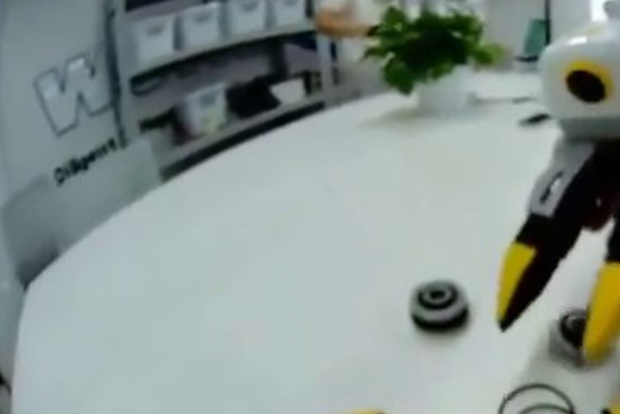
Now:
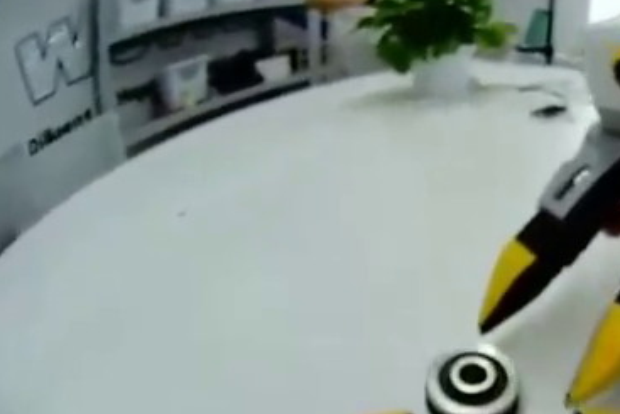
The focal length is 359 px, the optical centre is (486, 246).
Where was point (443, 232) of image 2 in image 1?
[433, 219]
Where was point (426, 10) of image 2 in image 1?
[421, 39]
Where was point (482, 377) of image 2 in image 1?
[443, 295]
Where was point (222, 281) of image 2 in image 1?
[273, 262]
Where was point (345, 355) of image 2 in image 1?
[362, 296]
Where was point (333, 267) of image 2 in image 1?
[355, 247]
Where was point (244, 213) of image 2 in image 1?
[284, 217]
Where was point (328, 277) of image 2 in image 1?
[351, 253]
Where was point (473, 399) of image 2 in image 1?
[436, 307]
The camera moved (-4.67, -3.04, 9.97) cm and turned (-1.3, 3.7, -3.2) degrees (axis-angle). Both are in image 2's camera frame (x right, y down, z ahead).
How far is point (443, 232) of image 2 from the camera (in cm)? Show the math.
In image 1: (433, 219)
Lens distortion: small
Without the rotation = (433, 219) rotated by (1.3, -3.7, 3.2) degrees = (411, 207)
Parallax in x = 411 − 443 = -32 px
Pixels from centre = 411 − 486 = -75 px
Depth = (focal length × move right − pixels from centre × move ahead) ÷ parallax = (359 × (-4.67) − (-75) × 9.97) ÷ (-32) = (-1676.53 − (-747.75)) ÷ (-32) = -928.78 ÷ (-32) = 29.0 cm
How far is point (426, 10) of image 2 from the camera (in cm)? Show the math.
In image 1: (421, 39)
Lens distortion: too large to triangulate
Depth by eye ≈ 63.3 cm
